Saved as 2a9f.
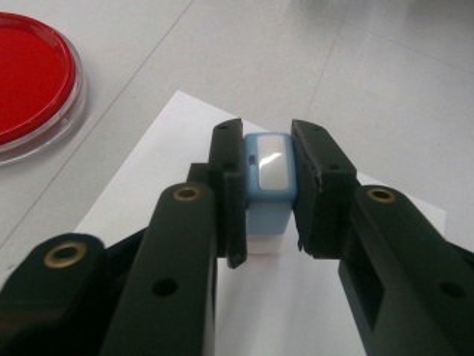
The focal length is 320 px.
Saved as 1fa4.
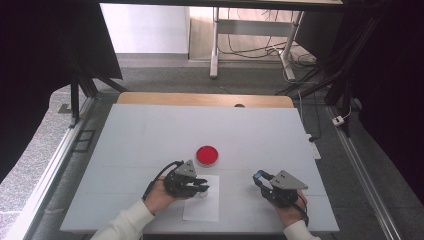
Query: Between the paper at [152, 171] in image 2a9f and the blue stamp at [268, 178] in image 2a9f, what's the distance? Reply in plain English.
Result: About 6.8 cm.
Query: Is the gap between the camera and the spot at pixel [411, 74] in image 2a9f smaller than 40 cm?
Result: yes
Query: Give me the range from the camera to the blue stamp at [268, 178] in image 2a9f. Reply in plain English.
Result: Around 10.0 cm.
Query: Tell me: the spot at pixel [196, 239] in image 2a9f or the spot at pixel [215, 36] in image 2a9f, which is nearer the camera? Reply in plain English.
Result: The nearer one is the spot at pixel [196, 239] in image 2a9f.
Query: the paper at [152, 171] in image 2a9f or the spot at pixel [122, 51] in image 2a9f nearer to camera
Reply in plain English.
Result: The paper at [152, 171] in image 2a9f, it seems.
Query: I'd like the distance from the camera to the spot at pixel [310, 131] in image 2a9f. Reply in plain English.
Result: The spot at pixel [310, 131] in image 2a9f sits about 10.5 cm away.
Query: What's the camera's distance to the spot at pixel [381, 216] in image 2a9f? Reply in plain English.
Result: About 7.0 cm from the camera.
